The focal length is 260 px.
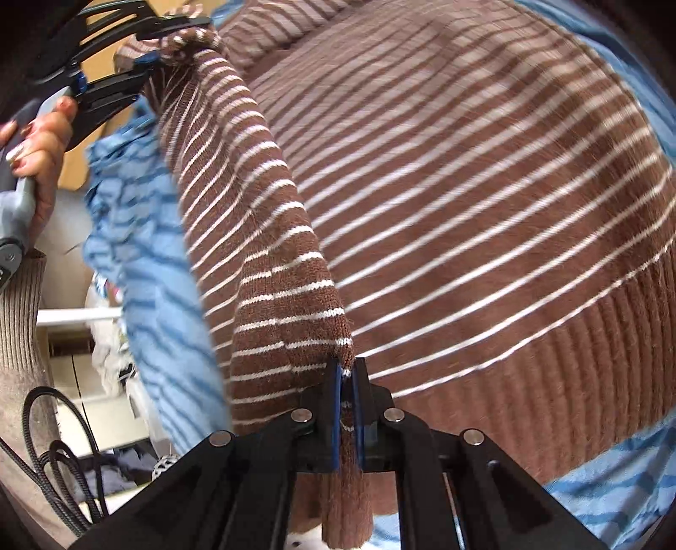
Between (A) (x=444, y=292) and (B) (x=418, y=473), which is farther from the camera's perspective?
(A) (x=444, y=292)

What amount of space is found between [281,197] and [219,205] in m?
0.054

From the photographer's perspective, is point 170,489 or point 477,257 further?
point 477,257

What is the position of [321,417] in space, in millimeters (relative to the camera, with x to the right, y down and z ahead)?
(-6, 39, 77)

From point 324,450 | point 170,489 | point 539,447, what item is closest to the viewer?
point 170,489

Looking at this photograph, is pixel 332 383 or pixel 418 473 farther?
pixel 332 383

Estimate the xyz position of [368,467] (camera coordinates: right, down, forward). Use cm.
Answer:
(0.9, 5.1, 6.5)

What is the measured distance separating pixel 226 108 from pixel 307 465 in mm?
209

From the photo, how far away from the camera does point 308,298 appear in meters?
0.124

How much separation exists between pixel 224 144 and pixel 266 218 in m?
0.071

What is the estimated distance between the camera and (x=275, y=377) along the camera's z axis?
0.131 m

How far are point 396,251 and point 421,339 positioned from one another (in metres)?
0.049

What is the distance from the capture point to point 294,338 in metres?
0.128

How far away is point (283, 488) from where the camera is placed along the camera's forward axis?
48 millimetres

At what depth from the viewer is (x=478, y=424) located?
0.113m

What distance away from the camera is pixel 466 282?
0.121 metres

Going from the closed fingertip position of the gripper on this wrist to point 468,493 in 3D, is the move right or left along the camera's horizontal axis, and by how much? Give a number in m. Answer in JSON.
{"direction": "right", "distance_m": 0.033}

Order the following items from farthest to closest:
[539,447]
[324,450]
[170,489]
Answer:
1. [539,447]
2. [324,450]
3. [170,489]

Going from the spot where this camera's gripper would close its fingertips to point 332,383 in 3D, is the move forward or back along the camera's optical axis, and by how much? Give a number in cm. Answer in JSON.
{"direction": "back", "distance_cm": 3.2}

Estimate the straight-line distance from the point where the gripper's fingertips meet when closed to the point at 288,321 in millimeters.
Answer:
35

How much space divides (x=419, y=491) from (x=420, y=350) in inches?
3.59

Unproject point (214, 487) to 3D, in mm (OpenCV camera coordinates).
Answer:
(-30, 47, 45)

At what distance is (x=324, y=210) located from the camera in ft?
0.495

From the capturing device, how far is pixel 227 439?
0.063 meters

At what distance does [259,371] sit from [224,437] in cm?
7.3

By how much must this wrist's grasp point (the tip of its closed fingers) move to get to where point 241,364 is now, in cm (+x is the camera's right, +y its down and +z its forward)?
(-5.9, 0.4, 1.3)

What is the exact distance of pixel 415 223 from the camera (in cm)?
13.2
